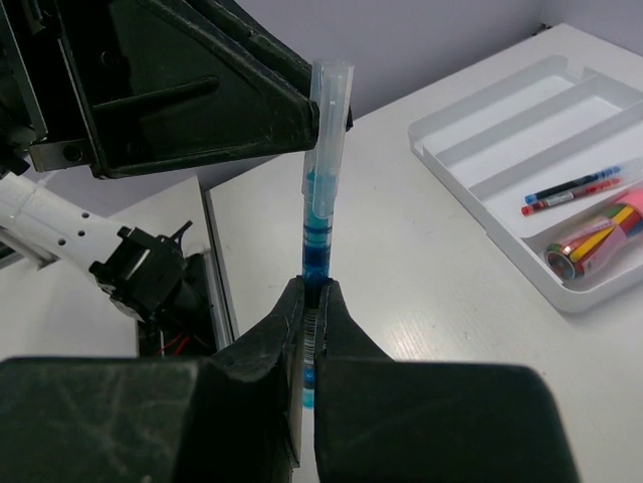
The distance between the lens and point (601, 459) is 31.4 cm.
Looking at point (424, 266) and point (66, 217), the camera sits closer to point (66, 217).
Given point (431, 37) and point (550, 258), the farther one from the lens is point (431, 37).
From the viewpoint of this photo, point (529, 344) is 38.3 cm away.
